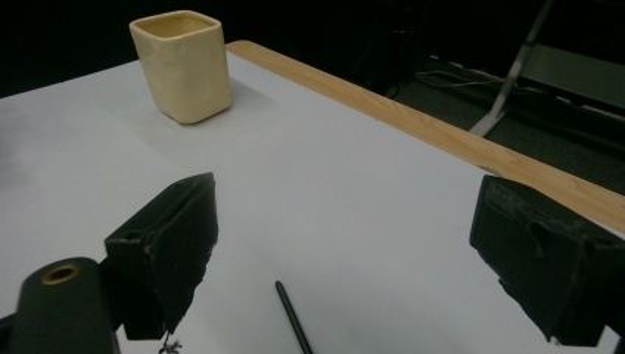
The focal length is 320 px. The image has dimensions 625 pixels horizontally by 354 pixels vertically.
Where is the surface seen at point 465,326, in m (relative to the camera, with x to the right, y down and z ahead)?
(0.113, 0.110, 0.234)

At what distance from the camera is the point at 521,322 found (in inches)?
9.34

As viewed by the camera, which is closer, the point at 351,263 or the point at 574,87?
the point at 351,263

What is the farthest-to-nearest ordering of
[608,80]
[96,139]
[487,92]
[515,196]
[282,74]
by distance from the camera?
[487,92] → [608,80] → [282,74] → [96,139] → [515,196]

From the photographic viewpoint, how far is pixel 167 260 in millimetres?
68

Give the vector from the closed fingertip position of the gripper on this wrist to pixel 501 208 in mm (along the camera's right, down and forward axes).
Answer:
(39, 2, -32)

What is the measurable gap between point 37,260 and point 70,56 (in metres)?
0.440

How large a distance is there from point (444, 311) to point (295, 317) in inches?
4.43

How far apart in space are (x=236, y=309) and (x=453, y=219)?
8.42 inches

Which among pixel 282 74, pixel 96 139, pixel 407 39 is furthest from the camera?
pixel 407 39

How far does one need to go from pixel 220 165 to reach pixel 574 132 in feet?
6.101

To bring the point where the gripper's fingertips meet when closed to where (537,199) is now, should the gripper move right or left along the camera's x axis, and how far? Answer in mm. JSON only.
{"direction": "right", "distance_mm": 45}

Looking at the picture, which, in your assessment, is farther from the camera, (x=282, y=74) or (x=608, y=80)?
(x=608, y=80)

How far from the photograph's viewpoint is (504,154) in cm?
42.3

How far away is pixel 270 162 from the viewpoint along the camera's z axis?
360 millimetres

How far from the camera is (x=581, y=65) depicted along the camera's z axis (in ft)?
4.202

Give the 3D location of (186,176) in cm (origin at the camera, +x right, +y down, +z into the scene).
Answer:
(-13.3, 0.0, 33.9)

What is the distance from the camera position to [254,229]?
0.291 m

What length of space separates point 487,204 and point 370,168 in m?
0.273

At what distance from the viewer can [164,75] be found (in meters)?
0.354

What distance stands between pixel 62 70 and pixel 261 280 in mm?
548

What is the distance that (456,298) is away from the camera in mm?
250

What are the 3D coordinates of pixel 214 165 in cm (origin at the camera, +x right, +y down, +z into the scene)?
(-10.7, -1.2, 35.2)

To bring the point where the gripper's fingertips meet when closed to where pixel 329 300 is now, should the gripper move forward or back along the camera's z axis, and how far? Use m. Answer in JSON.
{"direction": "forward", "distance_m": 0.133}

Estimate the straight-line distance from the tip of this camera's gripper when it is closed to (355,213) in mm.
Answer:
203

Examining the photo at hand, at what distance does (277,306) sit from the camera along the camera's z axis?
0.241 metres

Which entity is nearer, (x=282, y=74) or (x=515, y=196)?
(x=515, y=196)
